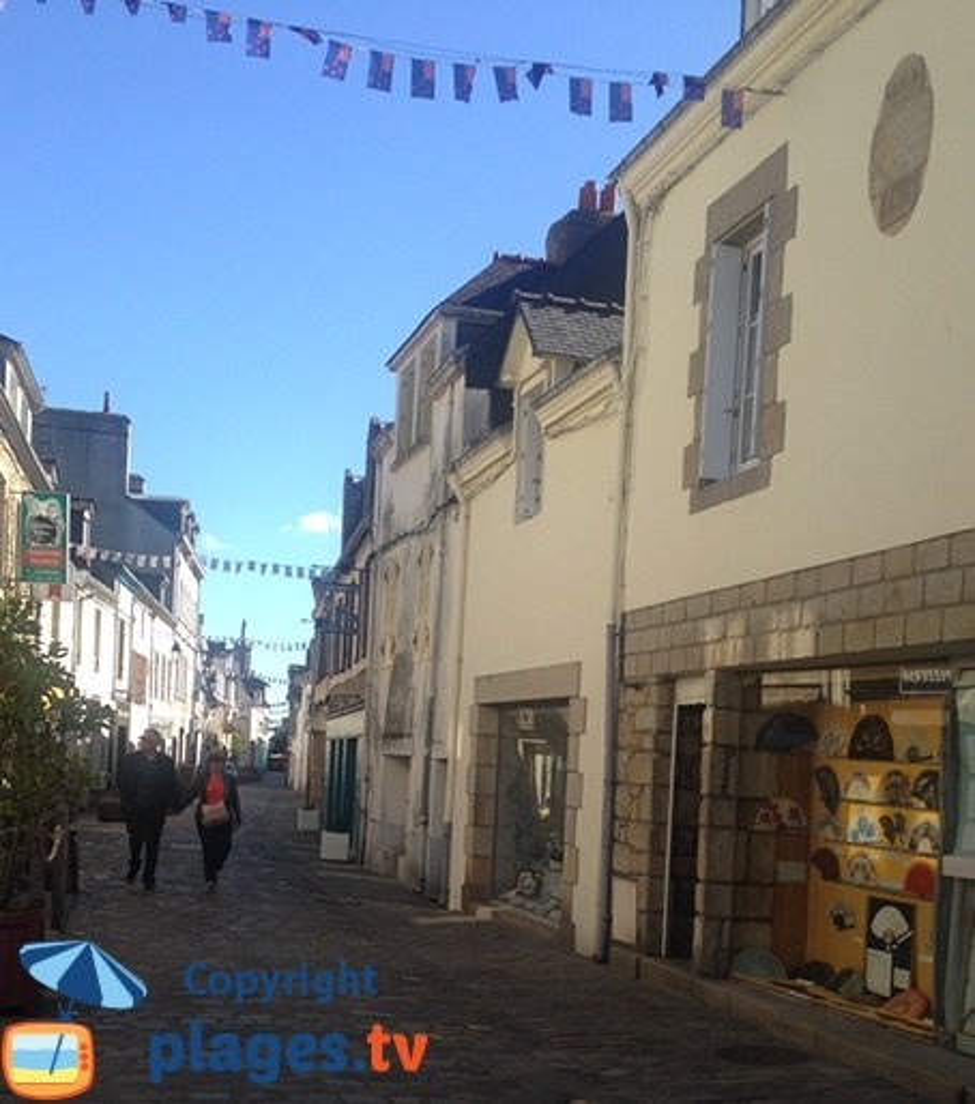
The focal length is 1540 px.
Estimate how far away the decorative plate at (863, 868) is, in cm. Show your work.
Endpoints: (861, 851), (861, 885)
True size ≈ 18.7 cm
Size in pixels = 885 − 851 = 34 px
Distance from the camera = focal length × true size ÷ size in pixels = 1540 × 18.7 ÷ 34 = 847.0 cm
